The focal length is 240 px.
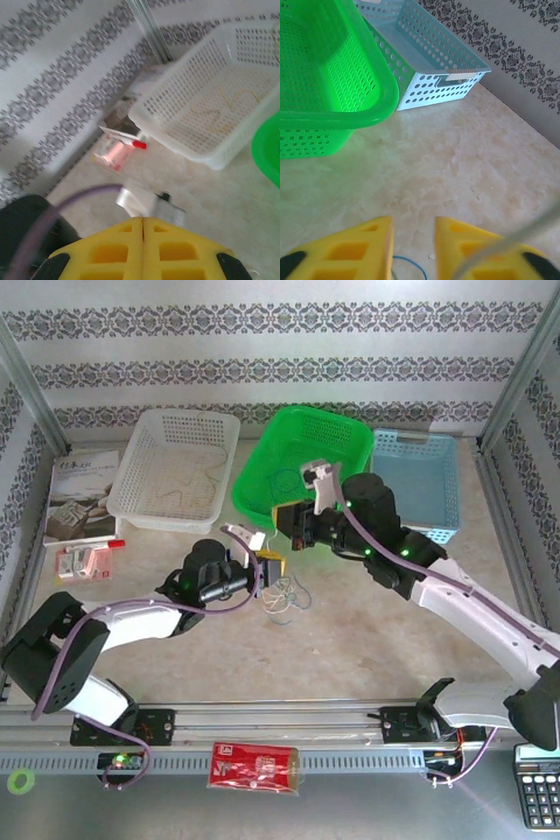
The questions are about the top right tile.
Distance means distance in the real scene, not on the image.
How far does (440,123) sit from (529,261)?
350 mm

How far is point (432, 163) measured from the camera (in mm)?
331

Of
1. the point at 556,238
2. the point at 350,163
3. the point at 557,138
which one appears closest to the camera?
the point at 350,163

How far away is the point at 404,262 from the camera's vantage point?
8.78 inches

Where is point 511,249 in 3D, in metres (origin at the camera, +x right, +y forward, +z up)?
(0.026, 0.066, -0.031)

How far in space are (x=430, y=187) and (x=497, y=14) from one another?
0.514m

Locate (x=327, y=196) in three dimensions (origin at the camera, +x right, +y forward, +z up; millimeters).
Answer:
(-93, 232, -57)

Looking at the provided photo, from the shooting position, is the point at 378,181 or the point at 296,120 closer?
the point at 296,120

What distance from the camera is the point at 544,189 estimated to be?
1.352 feet

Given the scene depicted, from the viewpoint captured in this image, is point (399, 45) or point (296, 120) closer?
point (296, 120)

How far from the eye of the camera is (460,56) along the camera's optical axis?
0.482 metres

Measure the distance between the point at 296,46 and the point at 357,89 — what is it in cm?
17.3

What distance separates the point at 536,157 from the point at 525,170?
0.232ft

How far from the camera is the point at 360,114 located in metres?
0.189

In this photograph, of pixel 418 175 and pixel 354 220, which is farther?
pixel 418 175

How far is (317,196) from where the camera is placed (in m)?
0.227

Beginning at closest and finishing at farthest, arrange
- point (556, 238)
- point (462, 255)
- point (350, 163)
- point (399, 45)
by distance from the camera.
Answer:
1. point (462, 255)
2. point (350, 163)
3. point (556, 238)
4. point (399, 45)

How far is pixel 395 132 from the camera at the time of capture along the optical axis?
34.1 cm

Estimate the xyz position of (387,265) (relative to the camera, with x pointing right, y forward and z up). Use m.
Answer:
(-0.011, 0.077, -0.041)

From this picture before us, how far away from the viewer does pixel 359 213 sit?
0.773ft

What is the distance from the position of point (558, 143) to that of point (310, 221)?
611 millimetres

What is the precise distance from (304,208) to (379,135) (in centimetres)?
13.8

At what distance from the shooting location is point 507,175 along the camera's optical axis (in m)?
0.393
